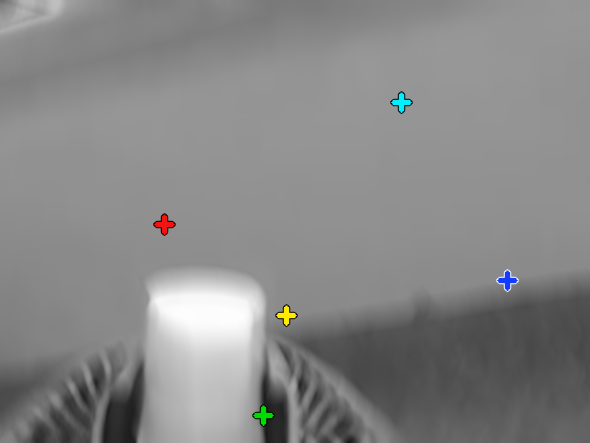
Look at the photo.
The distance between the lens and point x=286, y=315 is 543 mm.
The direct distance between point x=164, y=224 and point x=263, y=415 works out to 403 mm.
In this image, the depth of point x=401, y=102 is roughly 465 mm.
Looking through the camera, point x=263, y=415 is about 126 mm away.
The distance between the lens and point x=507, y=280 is 515 mm.
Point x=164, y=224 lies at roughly 518 mm from the camera.
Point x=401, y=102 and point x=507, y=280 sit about 144 mm from each other.
